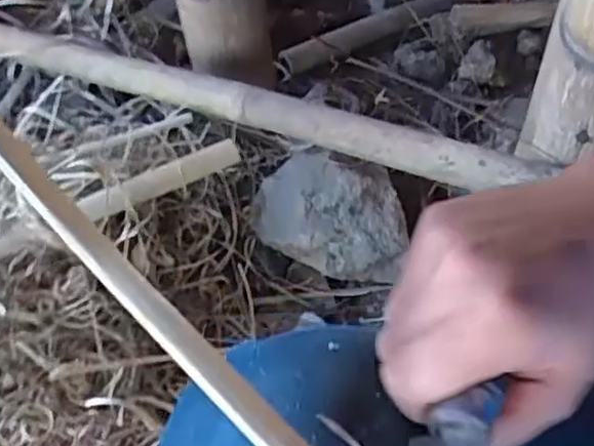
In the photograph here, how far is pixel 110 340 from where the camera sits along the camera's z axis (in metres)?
0.640

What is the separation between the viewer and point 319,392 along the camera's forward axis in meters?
0.251

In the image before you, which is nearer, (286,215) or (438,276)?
(438,276)

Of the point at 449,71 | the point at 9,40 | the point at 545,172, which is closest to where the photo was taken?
the point at 545,172

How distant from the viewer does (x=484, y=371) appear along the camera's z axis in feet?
0.728

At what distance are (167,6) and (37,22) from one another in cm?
18.9

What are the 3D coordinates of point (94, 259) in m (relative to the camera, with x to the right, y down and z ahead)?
(-0.066, 0.012, 0.228)

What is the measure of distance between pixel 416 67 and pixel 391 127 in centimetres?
40.3

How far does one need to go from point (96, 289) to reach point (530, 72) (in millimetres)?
755

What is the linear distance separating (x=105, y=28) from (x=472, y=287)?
802mm

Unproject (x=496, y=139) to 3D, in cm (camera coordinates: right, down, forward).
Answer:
(27.6, -11.5, 92.7)

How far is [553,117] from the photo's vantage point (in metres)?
0.563

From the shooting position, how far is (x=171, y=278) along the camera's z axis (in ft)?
2.379

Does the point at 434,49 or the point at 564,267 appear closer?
the point at 564,267

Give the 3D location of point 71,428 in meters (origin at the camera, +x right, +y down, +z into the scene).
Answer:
(-0.191, 0.174, 0.596)

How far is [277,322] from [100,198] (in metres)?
0.222

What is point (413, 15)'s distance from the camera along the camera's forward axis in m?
1.056

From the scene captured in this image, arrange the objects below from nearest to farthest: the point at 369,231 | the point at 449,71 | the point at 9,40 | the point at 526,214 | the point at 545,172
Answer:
the point at 526,214 < the point at 545,172 < the point at 369,231 < the point at 9,40 < the point at 449,71

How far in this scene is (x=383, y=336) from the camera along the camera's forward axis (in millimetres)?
260

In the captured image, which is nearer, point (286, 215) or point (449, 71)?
point (286, 215)

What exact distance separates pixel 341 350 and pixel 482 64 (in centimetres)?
79.5

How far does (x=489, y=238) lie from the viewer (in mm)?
239

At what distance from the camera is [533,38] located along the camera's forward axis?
1025mm
